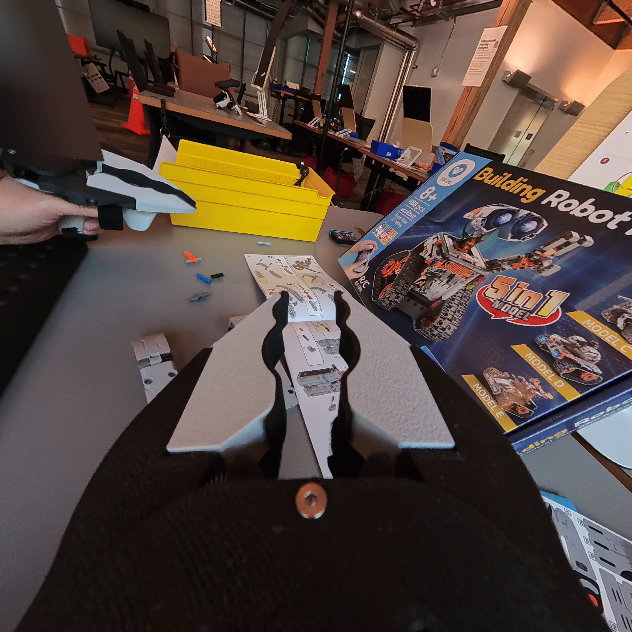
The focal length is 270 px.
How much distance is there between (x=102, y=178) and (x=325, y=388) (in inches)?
12.14

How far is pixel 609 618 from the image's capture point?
168mm

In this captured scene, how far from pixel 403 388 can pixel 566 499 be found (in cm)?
26.9

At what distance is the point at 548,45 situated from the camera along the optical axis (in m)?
4.491

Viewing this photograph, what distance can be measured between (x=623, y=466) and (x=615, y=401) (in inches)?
7.34

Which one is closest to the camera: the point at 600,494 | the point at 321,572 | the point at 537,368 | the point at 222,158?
the point at 321,572

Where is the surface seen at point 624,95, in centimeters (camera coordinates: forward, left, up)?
(28.1, -32.7, 23.4)

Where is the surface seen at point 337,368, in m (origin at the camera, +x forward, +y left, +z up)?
(0.279, -0.022, -0.055)

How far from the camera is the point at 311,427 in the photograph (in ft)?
0.737

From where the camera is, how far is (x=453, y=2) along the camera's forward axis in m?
4.409

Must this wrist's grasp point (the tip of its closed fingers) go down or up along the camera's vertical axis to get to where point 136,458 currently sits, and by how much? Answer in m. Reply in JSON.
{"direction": "down", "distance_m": 0.046}

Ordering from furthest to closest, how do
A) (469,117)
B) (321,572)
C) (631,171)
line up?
(469,117)
(631,171)
(321,572)

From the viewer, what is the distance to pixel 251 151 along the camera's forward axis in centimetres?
404.2

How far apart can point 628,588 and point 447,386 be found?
26.4cm

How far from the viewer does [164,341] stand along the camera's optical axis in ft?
0.747

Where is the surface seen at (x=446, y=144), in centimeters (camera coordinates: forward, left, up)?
(217.6, -107.4, 140.3)

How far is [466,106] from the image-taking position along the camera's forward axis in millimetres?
2823

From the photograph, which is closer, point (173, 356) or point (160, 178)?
point (173, 356)

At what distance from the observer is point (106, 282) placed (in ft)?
1.012

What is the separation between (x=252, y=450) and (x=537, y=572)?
0.196ft

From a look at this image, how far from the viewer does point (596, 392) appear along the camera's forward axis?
16.8cm

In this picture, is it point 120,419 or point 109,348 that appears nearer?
point 120,419

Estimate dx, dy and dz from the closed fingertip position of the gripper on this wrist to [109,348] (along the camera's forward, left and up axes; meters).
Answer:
(0.088, 0.187, -0.042)

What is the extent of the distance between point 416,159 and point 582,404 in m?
2.669

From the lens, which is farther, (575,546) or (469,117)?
(469,117)

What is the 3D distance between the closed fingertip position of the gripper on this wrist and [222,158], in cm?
57.4

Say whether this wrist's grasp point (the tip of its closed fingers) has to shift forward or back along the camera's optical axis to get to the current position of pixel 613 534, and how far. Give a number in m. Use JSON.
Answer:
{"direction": "forward", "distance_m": 0.055}
